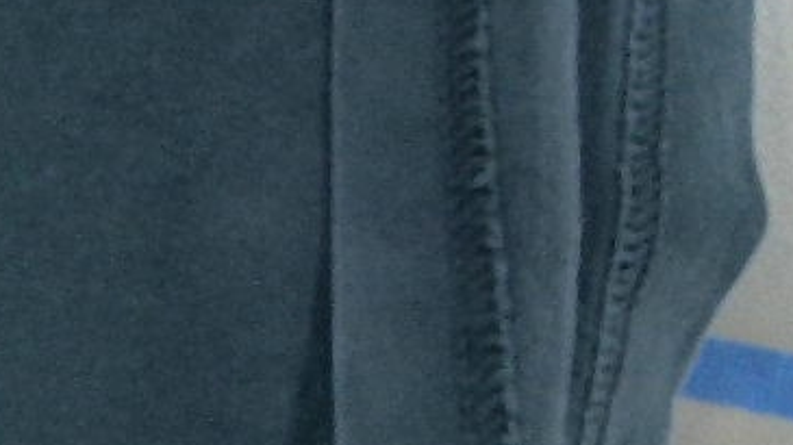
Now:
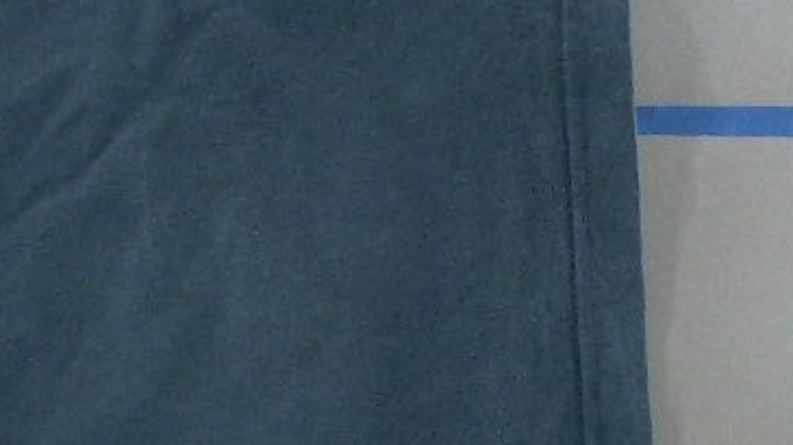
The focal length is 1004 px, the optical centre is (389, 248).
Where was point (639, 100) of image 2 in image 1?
[740, 332]
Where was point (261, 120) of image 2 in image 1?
out of view
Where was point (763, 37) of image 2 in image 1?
out of view
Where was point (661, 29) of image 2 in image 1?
out of view
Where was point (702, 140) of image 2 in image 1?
out of view
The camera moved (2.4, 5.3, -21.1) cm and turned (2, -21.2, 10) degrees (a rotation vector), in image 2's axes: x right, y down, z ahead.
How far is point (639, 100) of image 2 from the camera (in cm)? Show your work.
In image 1: (740, 332)
Lens distortion: small
With the camera's turn undone = (740, 332) rotated by (-2, 21.2, -10) degrees = (1262, 277)
Shift in x = 1262 − 639 = 623 px
Pixels from centre = 1262 − 389 = 873 px
Depth = (focal length × move right − pixels from centre × move ahead) / shift = (1004 × 2.4 − 873 × (-21.1)) / 623 = (2409.6 − (-18420.3)) / 623 = 20829.9 / 623 = 33.4 cm
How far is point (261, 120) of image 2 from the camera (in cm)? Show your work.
In image 1: out of view, so can't triangulate
Depth by eye ≈ 36.7 cm
